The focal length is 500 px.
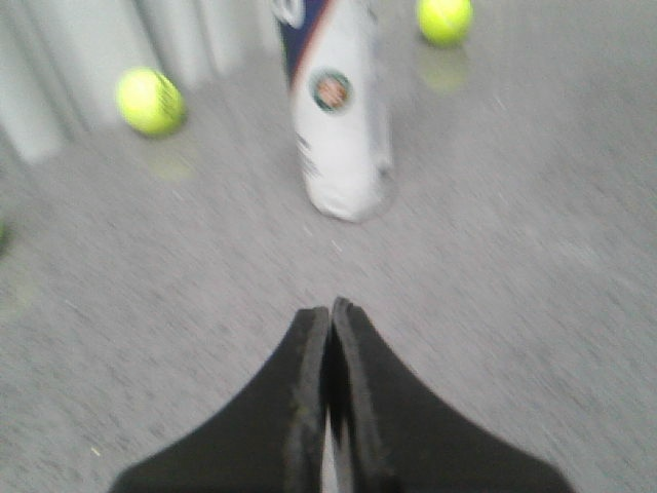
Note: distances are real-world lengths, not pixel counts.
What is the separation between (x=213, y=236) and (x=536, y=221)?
26.3cm

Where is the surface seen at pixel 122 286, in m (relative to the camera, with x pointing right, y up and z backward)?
(-0.163, -0.049, -0.400)

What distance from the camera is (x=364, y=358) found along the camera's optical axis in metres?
0.092

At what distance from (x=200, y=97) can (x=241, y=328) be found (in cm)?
38.8

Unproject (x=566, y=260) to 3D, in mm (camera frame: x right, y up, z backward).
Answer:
(166, -26, -356)

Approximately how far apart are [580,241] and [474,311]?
0.336 ft

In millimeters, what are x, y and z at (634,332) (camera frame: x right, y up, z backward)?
(184, -65, -306)

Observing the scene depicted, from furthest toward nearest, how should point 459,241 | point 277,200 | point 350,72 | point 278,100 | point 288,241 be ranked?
point 278,100 > point 277,200 > point 288,241 > point 459,241 > point 350,72

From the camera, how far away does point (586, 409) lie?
27.5 centimetres

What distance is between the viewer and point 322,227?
1.374 feet

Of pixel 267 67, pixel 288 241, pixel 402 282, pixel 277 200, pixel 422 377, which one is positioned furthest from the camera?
pixel 267 67

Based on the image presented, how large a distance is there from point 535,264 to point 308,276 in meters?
0.163

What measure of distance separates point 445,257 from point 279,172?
7.65 inches

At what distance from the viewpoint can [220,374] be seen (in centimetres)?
32.5

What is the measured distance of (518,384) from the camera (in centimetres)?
29.1

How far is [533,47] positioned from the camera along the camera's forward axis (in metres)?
0.616

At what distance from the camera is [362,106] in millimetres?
347

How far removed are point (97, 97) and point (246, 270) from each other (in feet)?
1.116

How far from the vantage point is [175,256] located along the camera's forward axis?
42.0 cm

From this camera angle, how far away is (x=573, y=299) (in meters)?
0.330

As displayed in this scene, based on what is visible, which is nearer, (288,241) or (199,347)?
(199,347)

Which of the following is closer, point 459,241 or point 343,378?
point 343,378

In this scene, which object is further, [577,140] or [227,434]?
[577,140]
